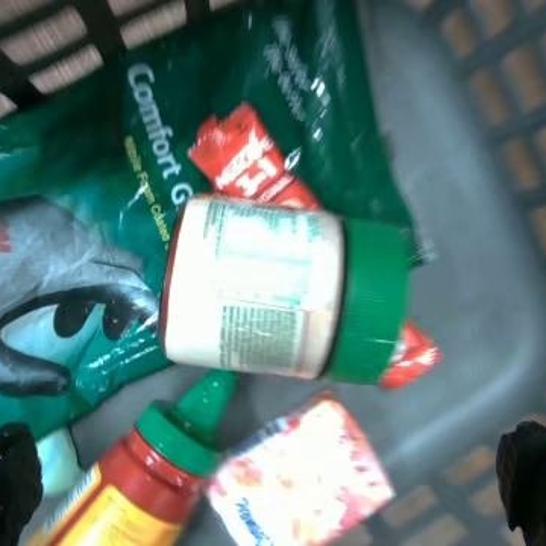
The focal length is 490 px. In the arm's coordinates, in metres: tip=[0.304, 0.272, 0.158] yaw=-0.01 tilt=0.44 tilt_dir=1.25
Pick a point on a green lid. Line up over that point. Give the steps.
Green lid: pixel (176, 429)
Spot straight below the gripper: (242, 359)
Offset right in the image: about -0.025 m
Offset up in the image: about -0.035 m
Image right, in the arm's axes = (cos(yaw), sin(yaw)) = (cos(-0.01), sin(-0.01)) = (1.000, -0.010)
Image up, in the arm's axes = (-sin(yaw), cos(yaw)) = (0.010, 1.000)
Move = offset right * image right + offset up * image up = -0.025 * (1.000, -0.010) + (-0.035) * (0.010, 1.000) = (-0.025, -0.035) m
Goal = tip + move = (0.304, 0.272) + (-0.025, -0.035) = (0.279, 0.237) m
Distance to move = sqrt((-0.025)^2 + (-0.035)^2) = 0.043 m
Lined up to begin with (within 0.02 m)? 0.043 >= 0.02, so no
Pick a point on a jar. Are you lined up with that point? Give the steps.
Jar: pixel (284, 294)
Spot straight below the gripper: (242, 359)
Offset right in the image: about 0.013 m
Offset up in the image: about 0.023 m
Image right, in the arm's axes = (cos(yaw), sin(yaw)) = (cos(-0.01), sin(-0.01)) = (1.000, -0.010)
Image up, in the arm's axes = (-sin(yaw), cos(yaw)) = (0.010, 1.000)
Move = offset right * image right + offset up * image up = 0.013 * (1.000, -0.010) + 0.023 * (0.010, 1.000) = (0.013, 0.023) m
Goal = tip + move = (0.304, 0.272) + (0.013, 0.023) = (0.317, 0.295) m
Distance to move = sqrt(0.013^2 + 0.023^2) = 0.026 m
Lined up (within 0.02 m)? 0.026 >= 0.02, so no
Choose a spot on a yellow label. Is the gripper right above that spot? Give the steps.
Yellow label: pixel (116, 524)
Spot straight below the gripper: (242, 359)
Offset right in the image: about -0.048 m
Offset up in the image: about -0.068 m
Image right, in the arm's axes = (cos(yaw), sin(yaw)) = (cos(-0.01), sin(-0.01)) = (1.000, -0.010)
Image up, in the arm's axes = (-sin(yaw), cos(yaw)) = (0.010, 1.000)
Move = offset right * image right + offset up * image up = -0.048 * (1.000, -0.010) + (-0.068) * (0.010, 1.000) = (-0.049, -0.068) m
Goal = tip + move = (0.304, 0.272) + (-0.049, -0.068) = (0.255, 0.204) m
Distance to move = sqrt((-0.049)^2 + (-0.068)^2) = 0.084 m
Lined up (within 0.02 m)? 0.084 >= 0.02, so no
